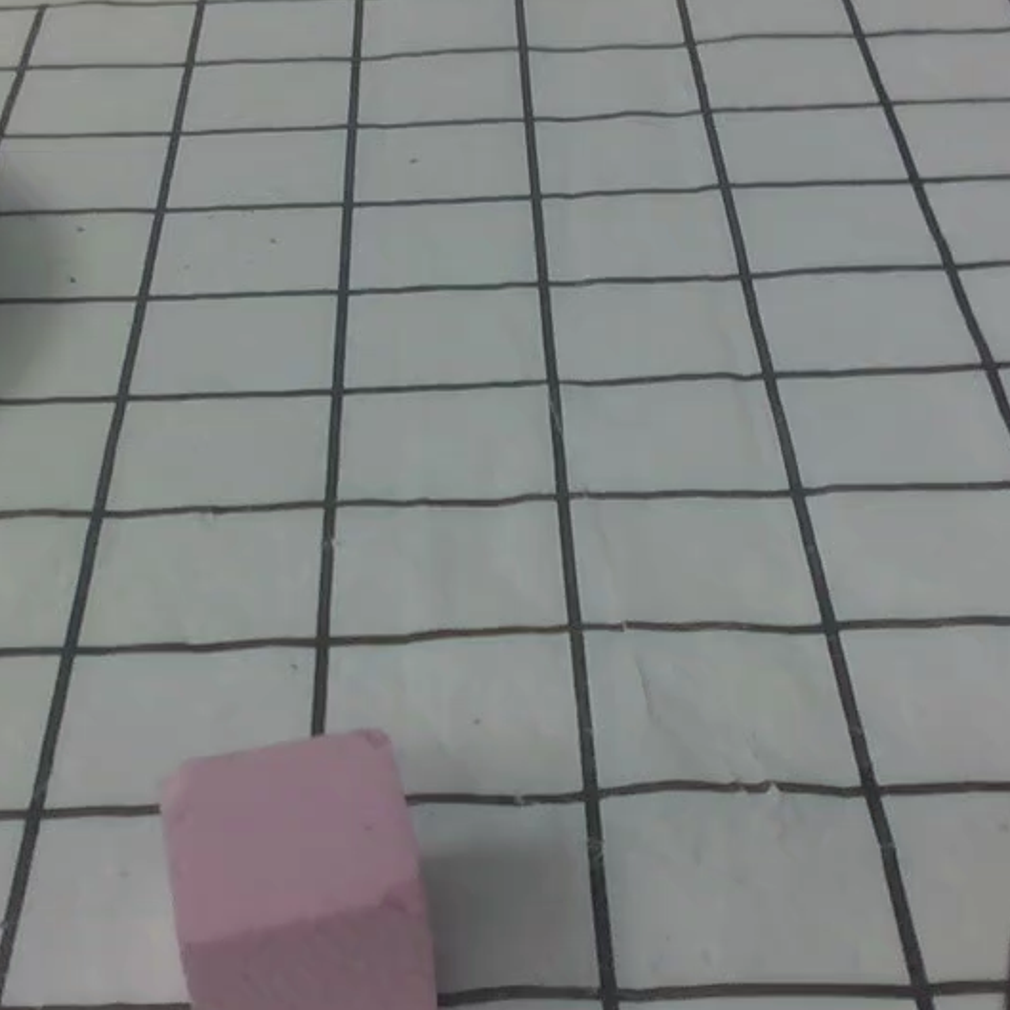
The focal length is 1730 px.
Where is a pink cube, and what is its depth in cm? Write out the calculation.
Pixel: (283, 818)
Edge pixels: (175, 926), (420, 881)
Size in the image = sqrt((420 - 175)^2 + (926 - 881)^2) = 249 px
True size: about 3.4 cm
Distance from the camera = focal length * true size / size in the image = 1730 * 3.4 / 249 = 23.6 cm
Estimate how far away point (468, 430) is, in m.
0.374
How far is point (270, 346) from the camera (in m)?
0.400
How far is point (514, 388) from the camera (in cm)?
38.6
